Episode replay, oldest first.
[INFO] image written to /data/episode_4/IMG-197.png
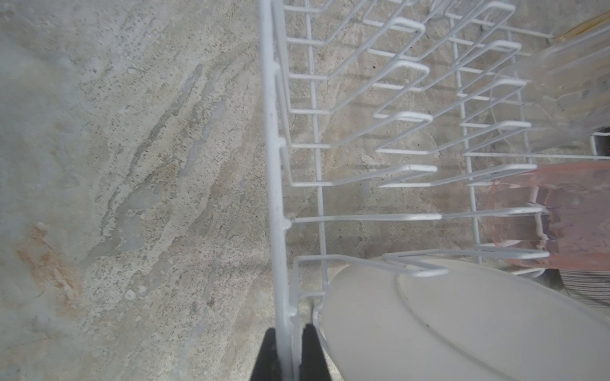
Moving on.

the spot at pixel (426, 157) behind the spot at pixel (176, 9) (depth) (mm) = 68
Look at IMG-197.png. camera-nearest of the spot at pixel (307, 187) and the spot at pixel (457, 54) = spot at pixel (307, 187)
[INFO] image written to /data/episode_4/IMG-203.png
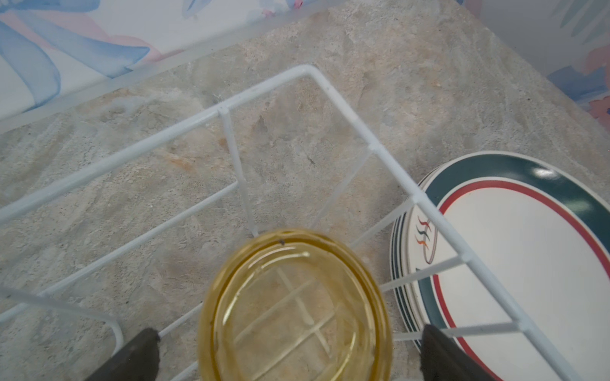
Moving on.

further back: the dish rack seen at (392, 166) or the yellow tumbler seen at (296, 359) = yellow tumbler
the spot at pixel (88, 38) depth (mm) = 227
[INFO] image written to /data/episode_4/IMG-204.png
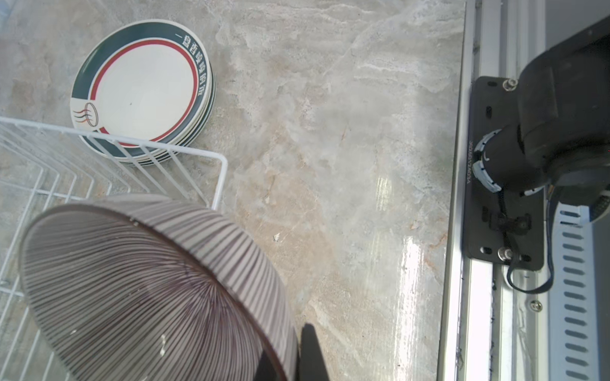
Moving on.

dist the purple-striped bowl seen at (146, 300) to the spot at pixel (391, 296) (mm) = 234
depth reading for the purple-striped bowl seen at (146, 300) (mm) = 126
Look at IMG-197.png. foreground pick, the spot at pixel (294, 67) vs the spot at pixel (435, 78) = spot at pixel (294, 67)
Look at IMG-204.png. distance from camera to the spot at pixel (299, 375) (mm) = 72
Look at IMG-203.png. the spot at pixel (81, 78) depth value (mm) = 244
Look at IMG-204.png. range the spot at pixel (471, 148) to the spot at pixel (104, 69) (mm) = 461
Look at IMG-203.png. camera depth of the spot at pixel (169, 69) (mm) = 258
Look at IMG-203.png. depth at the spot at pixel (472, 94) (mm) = 303
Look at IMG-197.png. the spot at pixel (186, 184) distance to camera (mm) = 176
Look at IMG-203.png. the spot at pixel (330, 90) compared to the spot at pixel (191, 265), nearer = spot at pixel (330, 90)
